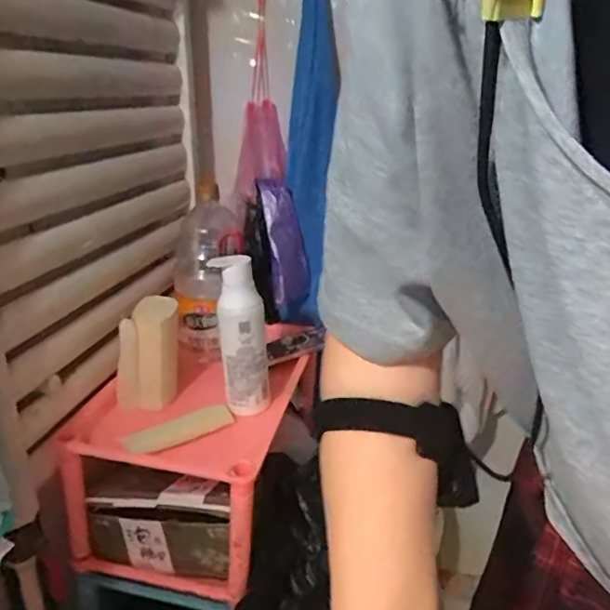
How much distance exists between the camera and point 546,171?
0.202 m

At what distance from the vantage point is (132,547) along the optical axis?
2.477 ft

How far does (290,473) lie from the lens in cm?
81.9

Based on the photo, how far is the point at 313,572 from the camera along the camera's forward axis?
2.489ft

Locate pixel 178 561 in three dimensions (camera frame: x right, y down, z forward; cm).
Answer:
(-17.4, 35.1, 74.5)

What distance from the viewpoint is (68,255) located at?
2.347 ft

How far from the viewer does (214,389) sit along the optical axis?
885 millimetres

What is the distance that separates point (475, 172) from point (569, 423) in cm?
12.4

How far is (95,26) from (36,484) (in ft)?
2.533

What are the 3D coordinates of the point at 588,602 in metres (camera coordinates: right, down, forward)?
(0.211, 0.221, 0.405)

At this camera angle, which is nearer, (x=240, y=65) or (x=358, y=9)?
(x=358, y=9)

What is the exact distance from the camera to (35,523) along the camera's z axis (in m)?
0.670

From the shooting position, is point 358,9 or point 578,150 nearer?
point 578,150

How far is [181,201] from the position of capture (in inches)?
39.57

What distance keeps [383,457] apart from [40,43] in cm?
70.0

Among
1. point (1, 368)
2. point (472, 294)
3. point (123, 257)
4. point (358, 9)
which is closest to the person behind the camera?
point (358, 9)

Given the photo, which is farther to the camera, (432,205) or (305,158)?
(305,158)

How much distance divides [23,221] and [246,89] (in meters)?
0.846

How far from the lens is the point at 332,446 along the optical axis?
34.3 cm

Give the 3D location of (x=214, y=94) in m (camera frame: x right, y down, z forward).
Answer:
(-0.192, -0.445, 1.149)

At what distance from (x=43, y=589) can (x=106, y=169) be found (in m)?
0.568

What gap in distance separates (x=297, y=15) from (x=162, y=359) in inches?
29.06

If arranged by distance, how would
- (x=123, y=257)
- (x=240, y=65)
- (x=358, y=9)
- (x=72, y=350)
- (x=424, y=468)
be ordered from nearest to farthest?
(x=358, y=9) → (x=424, y=468) → (x=72, y=350) → (x=123, y=257) → (x=240, y=65)
